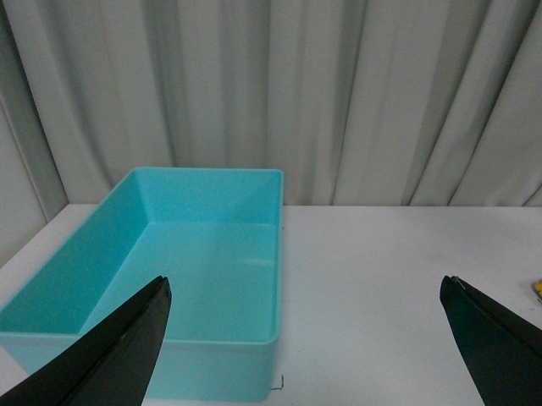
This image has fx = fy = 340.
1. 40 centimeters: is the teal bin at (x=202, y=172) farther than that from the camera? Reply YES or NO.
YES
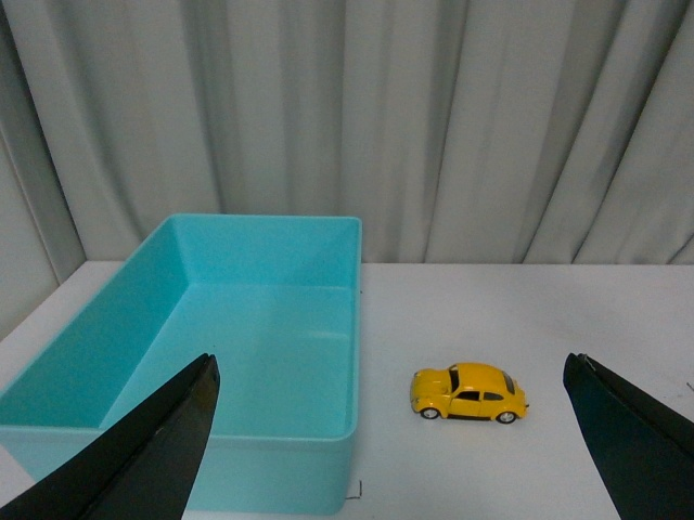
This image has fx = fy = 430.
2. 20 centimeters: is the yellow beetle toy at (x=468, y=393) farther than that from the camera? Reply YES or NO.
YES
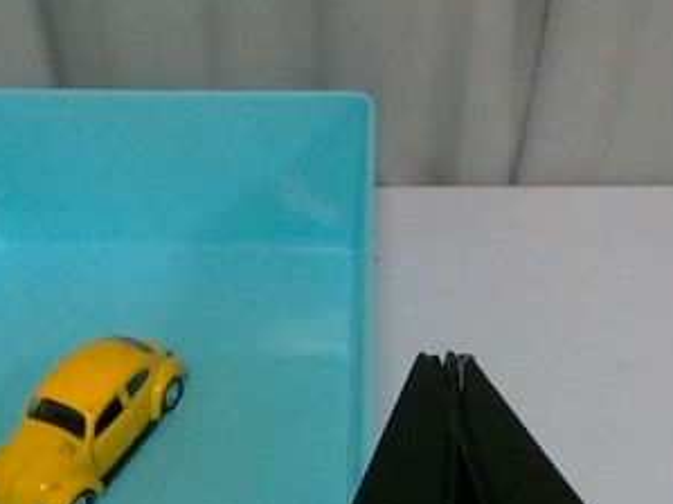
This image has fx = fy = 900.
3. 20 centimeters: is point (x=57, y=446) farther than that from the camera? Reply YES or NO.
YES
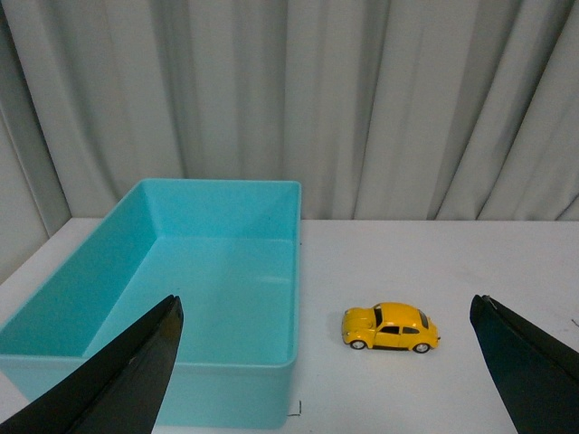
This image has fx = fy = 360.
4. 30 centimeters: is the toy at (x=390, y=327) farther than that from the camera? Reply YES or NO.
YES
